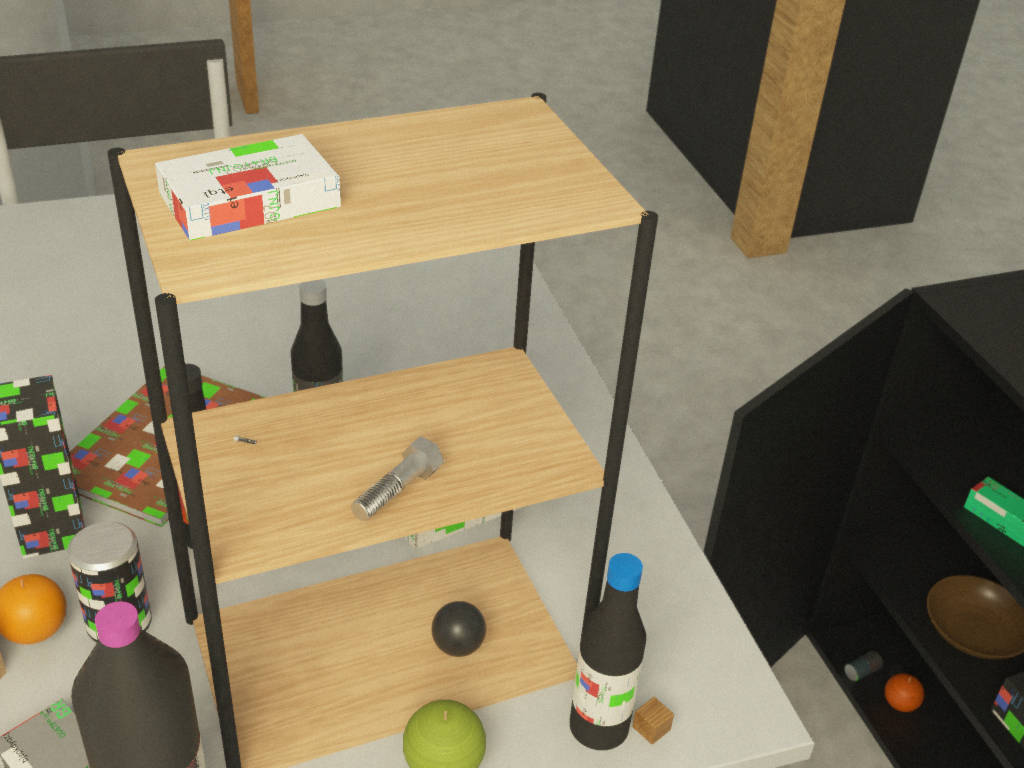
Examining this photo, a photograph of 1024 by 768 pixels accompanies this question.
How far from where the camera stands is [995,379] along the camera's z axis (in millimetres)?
1648

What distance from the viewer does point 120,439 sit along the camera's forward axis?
58.40 inches

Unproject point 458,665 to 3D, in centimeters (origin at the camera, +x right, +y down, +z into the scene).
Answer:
(-5.5, 28.9, 125.8)

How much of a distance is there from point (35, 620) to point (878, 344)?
1189 millimetres

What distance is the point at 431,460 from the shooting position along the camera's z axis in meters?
1.06

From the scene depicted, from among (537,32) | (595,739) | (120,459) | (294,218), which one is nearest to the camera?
(294,218)

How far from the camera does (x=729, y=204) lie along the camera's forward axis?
3.45m

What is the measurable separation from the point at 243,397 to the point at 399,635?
1.414 ft

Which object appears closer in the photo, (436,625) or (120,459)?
(436,625)

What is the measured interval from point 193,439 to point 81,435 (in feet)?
2.30

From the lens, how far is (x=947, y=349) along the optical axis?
187.7 cm

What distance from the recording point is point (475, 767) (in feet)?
3.71

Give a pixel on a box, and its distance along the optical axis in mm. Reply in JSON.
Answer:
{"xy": [247, 186], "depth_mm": 866}

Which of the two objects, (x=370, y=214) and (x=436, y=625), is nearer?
(x=370, y=214)

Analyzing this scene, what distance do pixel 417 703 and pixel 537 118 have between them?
0.58 metres

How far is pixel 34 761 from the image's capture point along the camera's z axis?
111.8 cm

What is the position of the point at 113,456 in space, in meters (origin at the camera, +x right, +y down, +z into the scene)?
(-0.475, 0.086, 1.460)

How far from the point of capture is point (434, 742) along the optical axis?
111.3 centimetres
